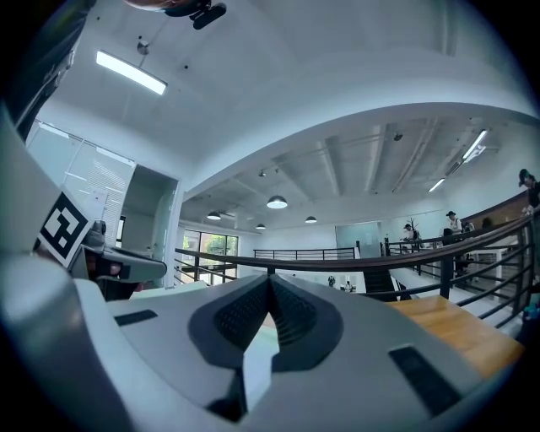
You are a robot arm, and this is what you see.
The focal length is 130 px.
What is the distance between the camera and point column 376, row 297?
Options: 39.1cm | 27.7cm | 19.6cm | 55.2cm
55.2cm
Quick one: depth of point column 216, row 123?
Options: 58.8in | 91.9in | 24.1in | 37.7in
91.9in
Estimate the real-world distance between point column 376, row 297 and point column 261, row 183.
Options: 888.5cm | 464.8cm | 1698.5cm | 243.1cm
464.8cm
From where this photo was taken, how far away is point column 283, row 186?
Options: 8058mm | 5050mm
5050mm
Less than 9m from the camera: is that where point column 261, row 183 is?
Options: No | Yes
Yes
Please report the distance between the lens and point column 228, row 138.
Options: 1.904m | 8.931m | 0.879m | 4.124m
1.904m
